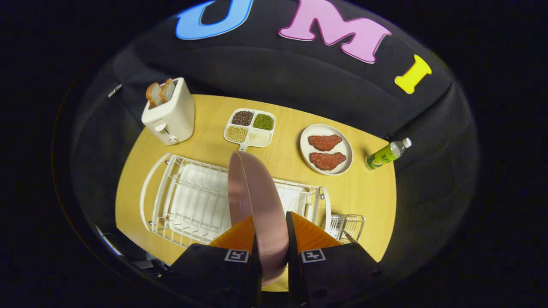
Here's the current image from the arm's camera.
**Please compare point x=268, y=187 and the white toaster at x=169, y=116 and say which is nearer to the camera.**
point x=268, y=187

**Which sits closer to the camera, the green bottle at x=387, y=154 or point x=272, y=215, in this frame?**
point x=272, y=215

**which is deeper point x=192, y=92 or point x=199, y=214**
point x=192, y=92

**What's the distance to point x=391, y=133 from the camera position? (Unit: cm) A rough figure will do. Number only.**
65

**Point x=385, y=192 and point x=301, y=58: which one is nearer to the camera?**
point x=301, y=58

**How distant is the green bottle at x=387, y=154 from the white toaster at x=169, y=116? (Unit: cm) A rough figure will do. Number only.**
66

